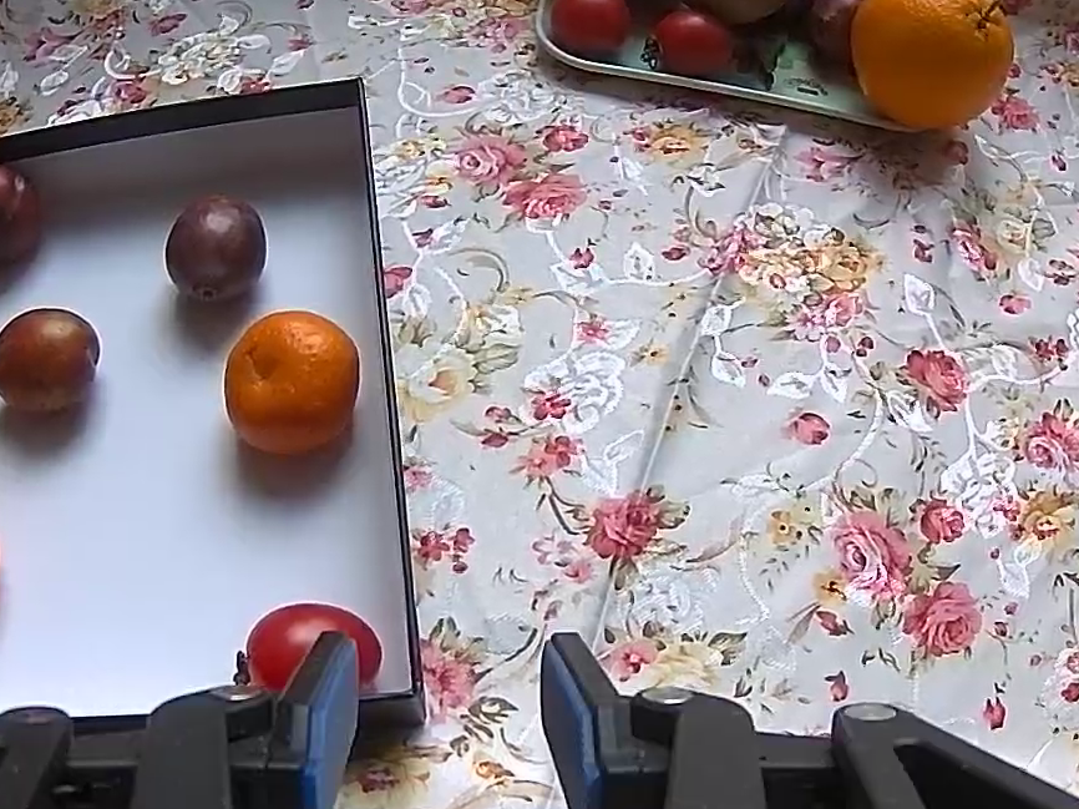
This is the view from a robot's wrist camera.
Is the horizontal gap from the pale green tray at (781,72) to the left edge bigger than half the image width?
Yes.

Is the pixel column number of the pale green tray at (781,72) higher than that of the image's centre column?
Yes.

